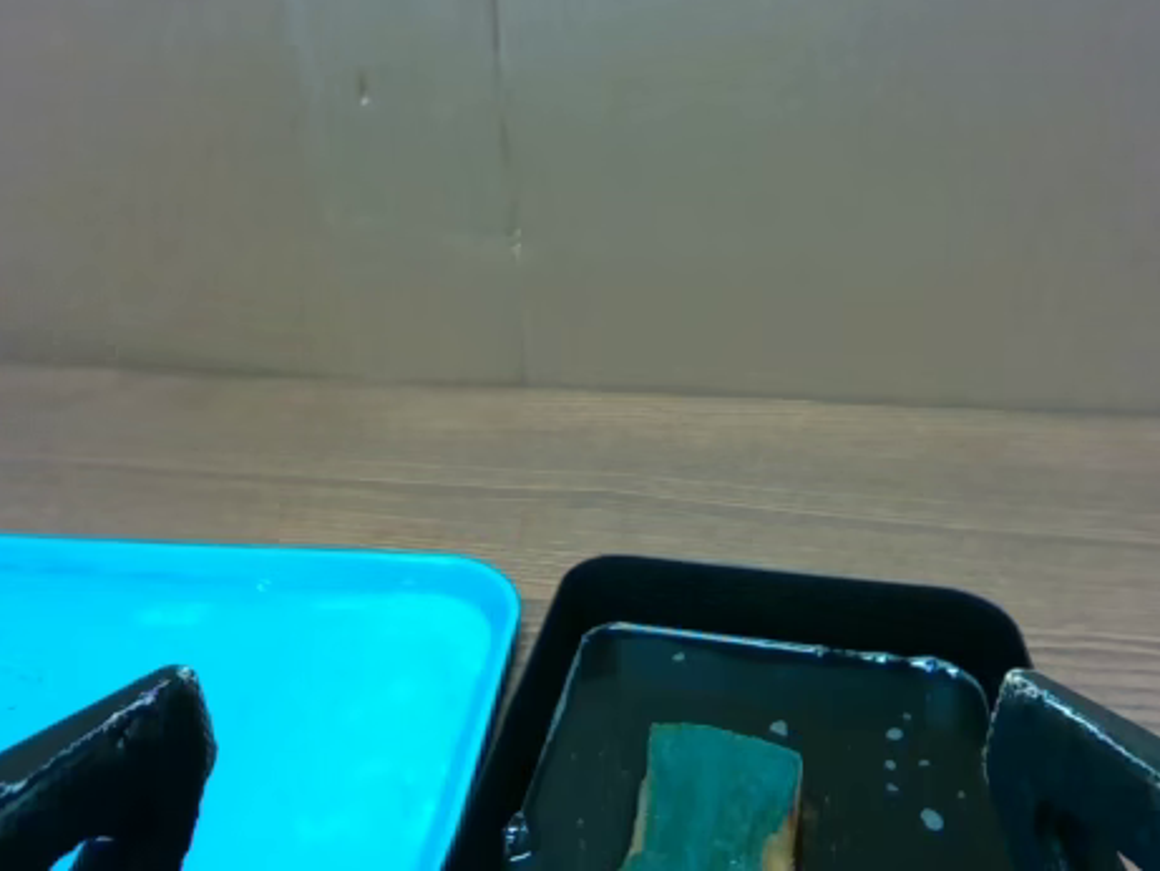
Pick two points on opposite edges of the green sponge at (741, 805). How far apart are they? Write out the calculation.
Physical size ≈ 5.2 cm
Endpoints: (639, 795), (797, 811)
Size in pixels = √((797 − 639)² + (811 − 795)²) = 159 px
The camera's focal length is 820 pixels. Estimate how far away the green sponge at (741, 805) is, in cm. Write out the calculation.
Depth = focal length × physical size ÷ size in pixels = 820 × 5.2 ÷ 159 = 26.8 cm
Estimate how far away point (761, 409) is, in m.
0.611
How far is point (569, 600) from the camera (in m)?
0.362
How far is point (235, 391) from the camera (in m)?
0.679
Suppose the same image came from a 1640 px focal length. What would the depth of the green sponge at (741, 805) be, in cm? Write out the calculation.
Depth = focal length × physical size ÷ size in pixels = 1640 × 5.2 ÷ 159 = 53.6 cm
